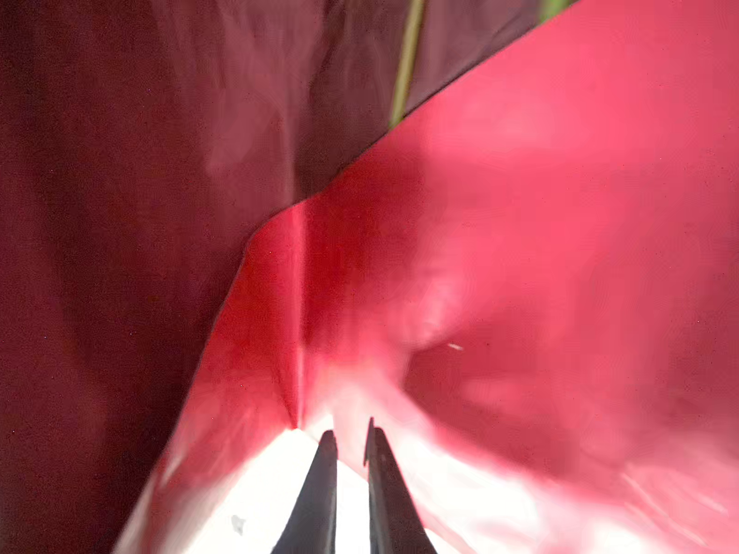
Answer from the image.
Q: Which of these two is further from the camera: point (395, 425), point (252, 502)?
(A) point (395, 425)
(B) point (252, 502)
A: B
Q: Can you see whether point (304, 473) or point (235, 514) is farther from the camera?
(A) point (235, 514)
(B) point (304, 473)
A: A
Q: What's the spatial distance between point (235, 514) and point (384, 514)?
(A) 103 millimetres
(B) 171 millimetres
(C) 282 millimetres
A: B
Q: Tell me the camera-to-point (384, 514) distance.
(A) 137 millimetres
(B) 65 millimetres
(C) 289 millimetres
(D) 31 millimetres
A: B
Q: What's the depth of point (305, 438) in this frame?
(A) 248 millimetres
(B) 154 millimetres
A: B
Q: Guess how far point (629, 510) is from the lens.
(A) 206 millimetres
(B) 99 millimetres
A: B
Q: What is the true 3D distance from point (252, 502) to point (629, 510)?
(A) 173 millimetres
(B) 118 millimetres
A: A
